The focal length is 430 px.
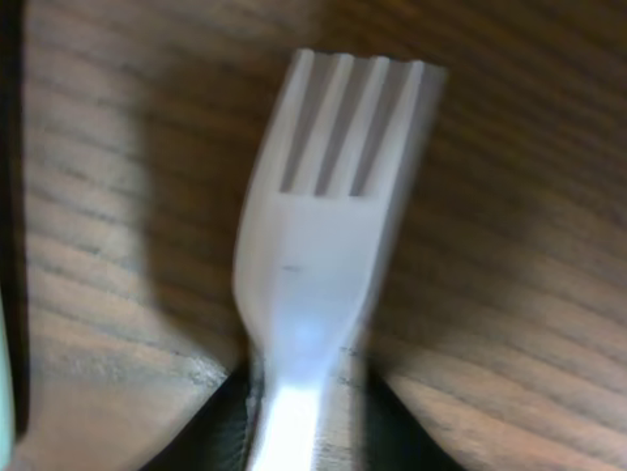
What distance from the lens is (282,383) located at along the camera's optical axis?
0.092 meters

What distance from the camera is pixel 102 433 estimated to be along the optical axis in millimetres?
101

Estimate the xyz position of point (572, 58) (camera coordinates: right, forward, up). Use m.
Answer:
(0.041, 0.069, 0.028)

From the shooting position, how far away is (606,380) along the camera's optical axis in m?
0.099

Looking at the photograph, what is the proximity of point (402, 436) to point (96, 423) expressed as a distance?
77 mm

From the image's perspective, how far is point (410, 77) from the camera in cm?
6.9

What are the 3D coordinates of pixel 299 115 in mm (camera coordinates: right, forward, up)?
(-2, 69, 20)

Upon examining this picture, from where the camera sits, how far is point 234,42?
6.5 cm

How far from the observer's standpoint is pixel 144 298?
85mm

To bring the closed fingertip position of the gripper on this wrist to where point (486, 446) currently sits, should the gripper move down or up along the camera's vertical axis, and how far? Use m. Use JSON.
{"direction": "down", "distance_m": 0.019}

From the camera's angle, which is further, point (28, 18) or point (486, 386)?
point (486, 386)

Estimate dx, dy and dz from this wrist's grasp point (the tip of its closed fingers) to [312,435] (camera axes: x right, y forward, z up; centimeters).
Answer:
(0.4, 0.6, -1.4)

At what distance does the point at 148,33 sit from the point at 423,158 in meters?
0.049

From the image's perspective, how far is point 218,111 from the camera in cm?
7.0

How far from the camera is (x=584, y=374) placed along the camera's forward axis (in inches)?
3.85

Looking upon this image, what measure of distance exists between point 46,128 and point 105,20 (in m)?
0.021

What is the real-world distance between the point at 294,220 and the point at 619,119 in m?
0.058

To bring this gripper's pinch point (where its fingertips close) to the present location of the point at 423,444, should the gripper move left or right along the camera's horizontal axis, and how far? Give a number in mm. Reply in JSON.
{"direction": "right", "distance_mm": 20}

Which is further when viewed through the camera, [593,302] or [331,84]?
[593,302]

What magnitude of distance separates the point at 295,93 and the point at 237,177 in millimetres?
18

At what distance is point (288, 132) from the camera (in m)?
0.070

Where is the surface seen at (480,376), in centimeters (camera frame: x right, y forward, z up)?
(3.8, 9.7, -3.2)

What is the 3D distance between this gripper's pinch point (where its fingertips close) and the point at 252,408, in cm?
1.1

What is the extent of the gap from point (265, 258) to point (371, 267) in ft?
0.067
